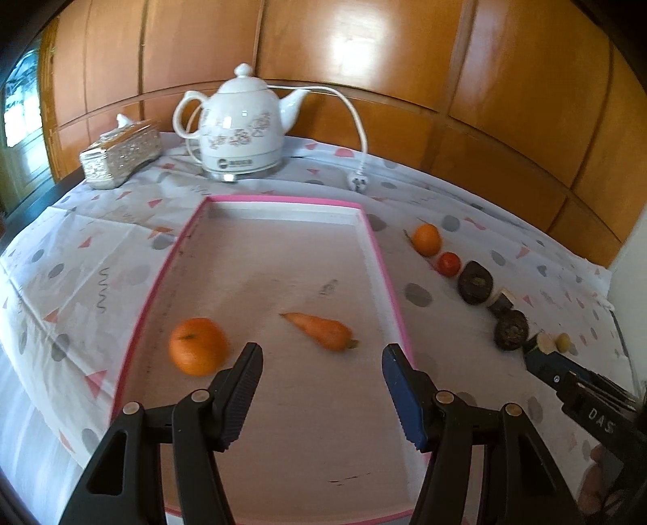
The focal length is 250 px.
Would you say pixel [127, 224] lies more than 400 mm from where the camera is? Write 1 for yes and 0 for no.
0

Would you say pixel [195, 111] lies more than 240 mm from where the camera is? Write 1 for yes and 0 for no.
1

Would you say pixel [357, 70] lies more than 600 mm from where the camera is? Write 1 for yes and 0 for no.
0

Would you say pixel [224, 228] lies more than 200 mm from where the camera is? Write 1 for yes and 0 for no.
1

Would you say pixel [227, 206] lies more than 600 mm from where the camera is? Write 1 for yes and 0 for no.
0

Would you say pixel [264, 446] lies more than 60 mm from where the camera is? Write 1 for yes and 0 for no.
1

